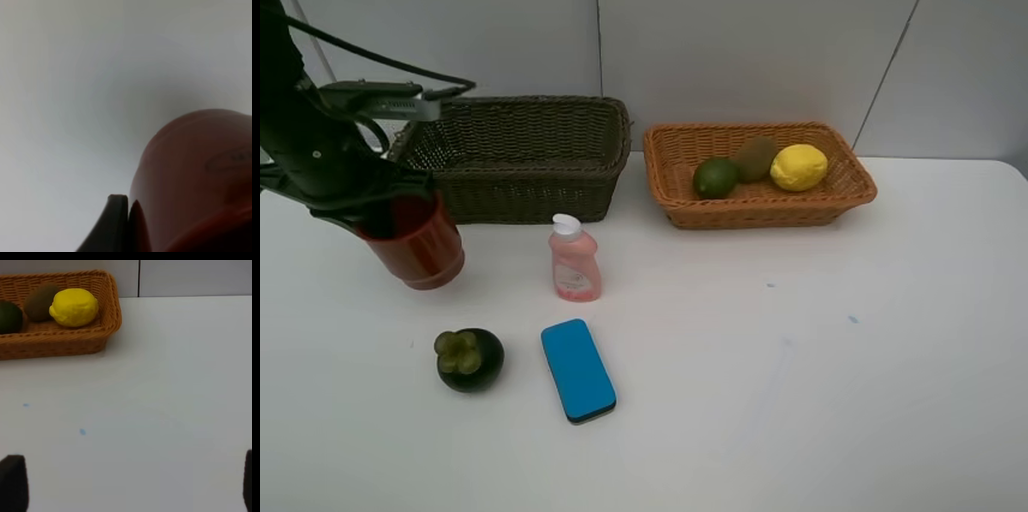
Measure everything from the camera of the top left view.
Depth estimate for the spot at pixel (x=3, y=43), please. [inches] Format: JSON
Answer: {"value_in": 7.2}
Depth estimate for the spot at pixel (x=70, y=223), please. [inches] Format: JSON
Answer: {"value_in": 8.4}
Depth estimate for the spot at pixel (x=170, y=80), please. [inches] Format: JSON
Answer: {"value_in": 7.5}
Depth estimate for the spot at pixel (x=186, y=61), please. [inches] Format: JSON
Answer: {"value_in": 7.3}
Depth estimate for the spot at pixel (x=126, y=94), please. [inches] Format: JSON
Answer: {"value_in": 7.5}
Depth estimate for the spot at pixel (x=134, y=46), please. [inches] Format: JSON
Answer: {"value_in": 7.2}
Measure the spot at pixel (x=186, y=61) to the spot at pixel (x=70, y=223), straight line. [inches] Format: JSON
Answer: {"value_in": 5.1}
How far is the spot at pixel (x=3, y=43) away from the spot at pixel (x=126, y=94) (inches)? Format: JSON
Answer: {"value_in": 3.0}
